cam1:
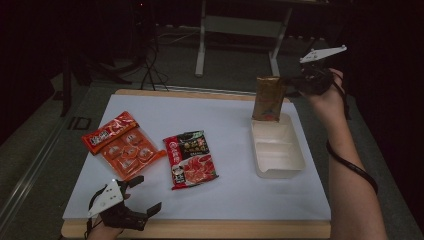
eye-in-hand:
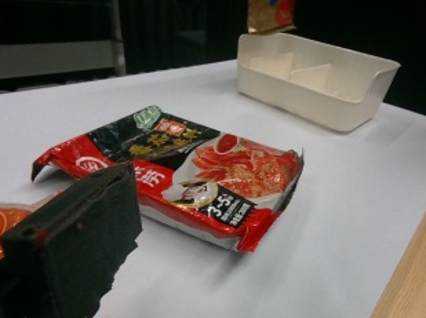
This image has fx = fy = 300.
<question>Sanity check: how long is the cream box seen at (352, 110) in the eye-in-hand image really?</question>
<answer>241 mm.</answer>
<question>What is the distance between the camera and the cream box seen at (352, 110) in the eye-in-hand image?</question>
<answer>405 mm.</answer>
